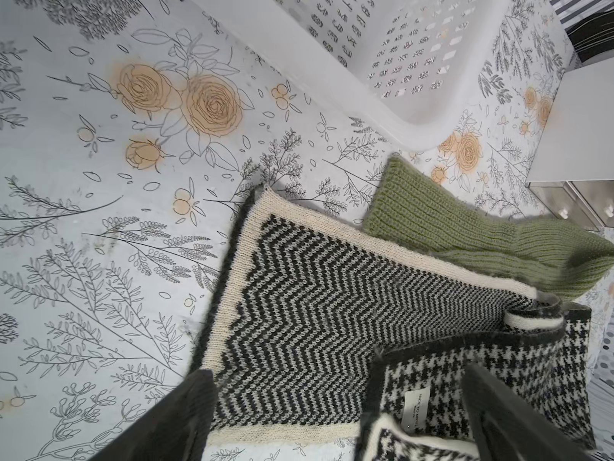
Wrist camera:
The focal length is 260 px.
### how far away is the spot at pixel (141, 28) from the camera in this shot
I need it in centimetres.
17.4 cm.

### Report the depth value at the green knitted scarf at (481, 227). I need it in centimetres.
31.1 cm.

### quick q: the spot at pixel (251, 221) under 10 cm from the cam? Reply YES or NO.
NO.

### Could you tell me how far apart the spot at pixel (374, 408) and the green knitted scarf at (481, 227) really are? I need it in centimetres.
24.3 cm.

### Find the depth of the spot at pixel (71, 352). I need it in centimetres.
18.5 cm.

